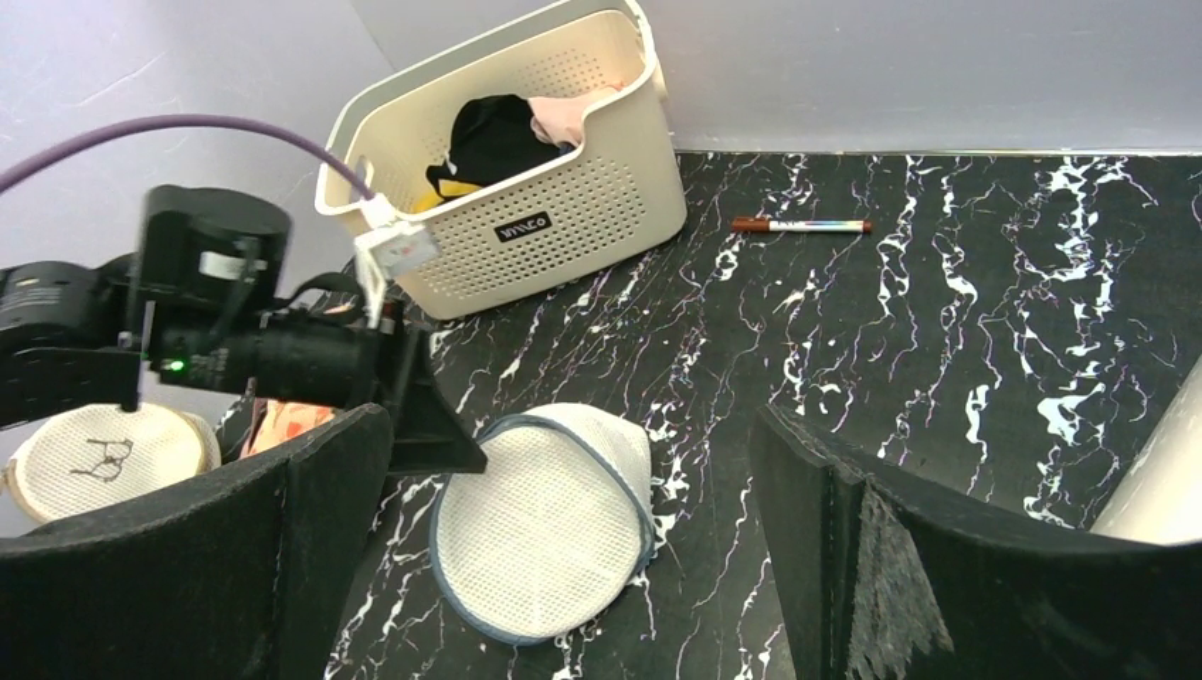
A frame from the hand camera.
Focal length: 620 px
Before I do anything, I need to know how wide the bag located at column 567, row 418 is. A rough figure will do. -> About 17 centimeters.
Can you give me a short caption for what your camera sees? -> Gripper above a mesh pouch, basket and marker
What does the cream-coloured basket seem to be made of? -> It seems to be made of moulded plastic.
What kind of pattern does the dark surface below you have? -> White marble-like veins on black
